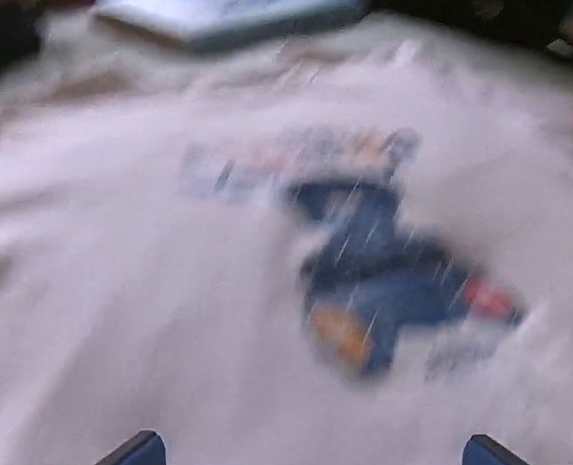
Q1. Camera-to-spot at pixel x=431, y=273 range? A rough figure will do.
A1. roughly 0.23m

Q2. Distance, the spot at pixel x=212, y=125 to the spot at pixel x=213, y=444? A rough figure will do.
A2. roughly 0.21m

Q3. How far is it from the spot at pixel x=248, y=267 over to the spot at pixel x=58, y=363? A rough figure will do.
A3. roughly 0.09m

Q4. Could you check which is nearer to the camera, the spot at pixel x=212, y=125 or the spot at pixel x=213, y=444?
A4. the spot at pixel x=213, y=444

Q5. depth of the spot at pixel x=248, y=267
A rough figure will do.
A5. roughly 0.22m

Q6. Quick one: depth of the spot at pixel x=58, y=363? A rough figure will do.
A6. roughly 0.17m

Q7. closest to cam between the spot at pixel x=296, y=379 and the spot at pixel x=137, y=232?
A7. the spot at pixel x=296, y=379

